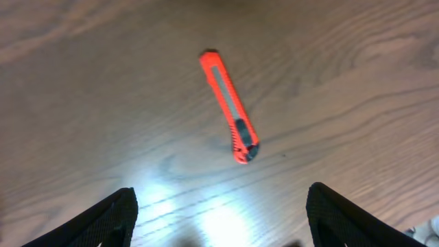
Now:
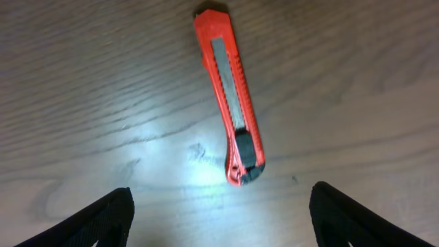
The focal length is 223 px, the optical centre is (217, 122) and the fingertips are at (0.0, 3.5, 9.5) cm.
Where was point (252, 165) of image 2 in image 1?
[251, 145]
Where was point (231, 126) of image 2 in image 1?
[231, 118]
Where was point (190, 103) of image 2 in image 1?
[204, 108]
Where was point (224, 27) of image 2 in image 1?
[216, 59]
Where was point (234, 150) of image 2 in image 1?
[236, 136]
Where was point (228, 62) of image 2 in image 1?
[222, 78]
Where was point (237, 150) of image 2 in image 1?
[238, 136]
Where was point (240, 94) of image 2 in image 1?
[232, 96]
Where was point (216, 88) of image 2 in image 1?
[217, 94]
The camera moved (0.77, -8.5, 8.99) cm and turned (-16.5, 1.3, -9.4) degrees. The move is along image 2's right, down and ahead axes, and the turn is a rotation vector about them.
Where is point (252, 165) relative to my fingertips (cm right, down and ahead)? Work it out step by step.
In image 1: (251, 145)
Lens distortion: small
Corrected for the turn = (251, 145) rotated by (16.5, -1.3, 9.4) degrees = (247, 85)
Shift in y = 85 - 165 = -80 px
Pixels from centre = 85 - 122 = -37 px
Depth = (focal length * move down - pixels from centre * move ahead) / shift = (223 * (-8.5) - (-37) * 8.99) / (-80) = (-1895.5 - (-332.63)) / (-80) = -1562.87 / (-80) = 19.5 cm
Right of the camera = (x - centre x) * depth / focal length = (252 - 217) * 19.5 / 223 = 3.1 cm
Down from the camera = (y - centre y) * depth / focal length = (165 - 122) * 19.5 / 223 = 3.8 cm
Offset = (right, down, depth) - fingertips = (3.1, 3.8, 19.5) - (0.0, 3.5, 9.5) = (3.1, 0.3, 10.0) cm
Between the fingers? no
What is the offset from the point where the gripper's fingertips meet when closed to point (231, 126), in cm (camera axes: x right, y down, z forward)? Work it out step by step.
In image 1: (231, 118)
Lens distortion: small
Corrected for the turn = (231, 118) rotated by (16.5, -1.3, 9.4) degrees = (232, 54)
Shift in y = 54 - 126 = -72 px
Pixels from centre = 54 - 122 = -68 px
Depth = (focal length * move down - pixels from centre * move ahead) / shift = (223 * (-8.5) - (-68) * 8.99) / (-72) = (-1895.5 - (-611.32)) / (-72) = -1284.18 / (-72) = 17.8 cm
Right of the camera = (x - centre x) * depth / focal length = (231 - 217) * 17.8 / 223 = 1.1 cm
Down from the camera = (y - centre y) * depth / focal length = (126 - 122) * 17.8 / 223 = 0.3 cm
Offset = (right, down, depth) - fingertips = (1.1, 0.3, 17.8) - (0.0, 3.5, 9.5) = (1.1, -3.2, 8.3) cm
Between the fingers? no
